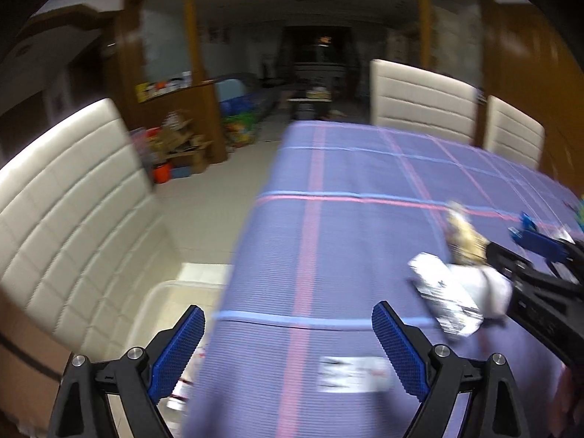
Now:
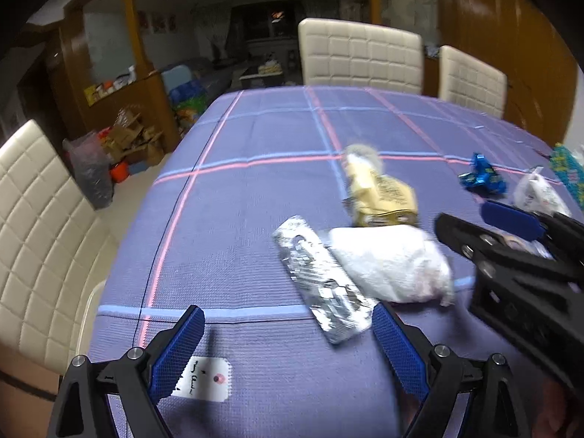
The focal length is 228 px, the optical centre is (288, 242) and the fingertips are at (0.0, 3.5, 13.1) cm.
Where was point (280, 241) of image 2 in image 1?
[415, 269]
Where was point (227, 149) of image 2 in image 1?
[335, 181]
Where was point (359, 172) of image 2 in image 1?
[462, 226]
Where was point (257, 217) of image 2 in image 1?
[381, 248]
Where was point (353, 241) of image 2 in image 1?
[463, 274]
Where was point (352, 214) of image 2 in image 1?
[455, 255]
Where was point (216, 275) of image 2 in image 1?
[357, 292]
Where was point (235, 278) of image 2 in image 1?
[377, 295]
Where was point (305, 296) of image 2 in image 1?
[435, 310]
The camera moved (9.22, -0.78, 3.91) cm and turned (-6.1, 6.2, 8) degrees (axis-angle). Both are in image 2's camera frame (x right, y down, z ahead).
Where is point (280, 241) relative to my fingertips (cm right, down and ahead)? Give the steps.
Match in image 1: (415, 269)
Lens distortion: too large to triangulate
Depth: about 13.5 cm
Right of the camera = (x - centre x) * depth / focal length = (280 - 288) * 13.5 / 228 = -0.5 cm
Down from the camera = (y - centre y) * depth / focal length = (241 - 242) * 13.5 / 228 = -0.1 cm
From the fingertips = (right, down, depth) - fingertips = (-0.5, -0.1, 13.5) - (0.0, 3.5, 13.1) = (-0.5, -3.6, 0.4) cm
Between the fingers? no
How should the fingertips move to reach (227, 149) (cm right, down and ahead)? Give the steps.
Match in image 1: (335, 181)
Lens distortion: too large to triangulate
Depth: about 25.9 cm
Right of the camera: about -7.6 cm
Down from the camera: about -11.6 cm
From the fingertips = (right, down, depth) - fingertips = (-7.6, -11.6, 25.9) - (0.0, 3.5, 13.1) = (-7.6, -15.1, 12.8) cm
Between the fingers? no
